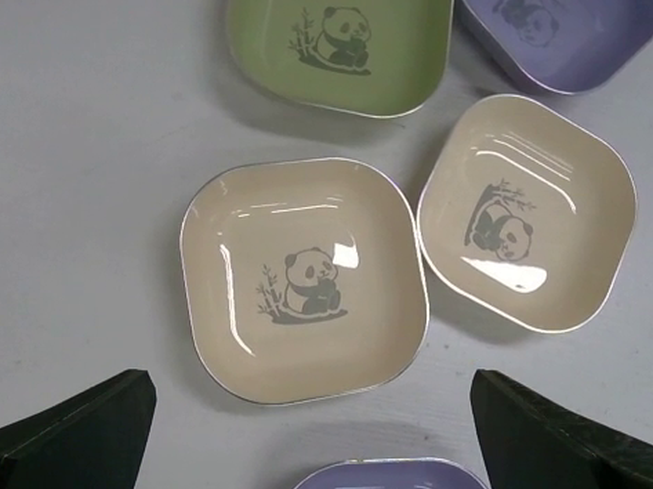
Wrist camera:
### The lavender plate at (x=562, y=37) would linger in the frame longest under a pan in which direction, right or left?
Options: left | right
right

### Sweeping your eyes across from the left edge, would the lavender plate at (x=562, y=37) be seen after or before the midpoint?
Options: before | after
after

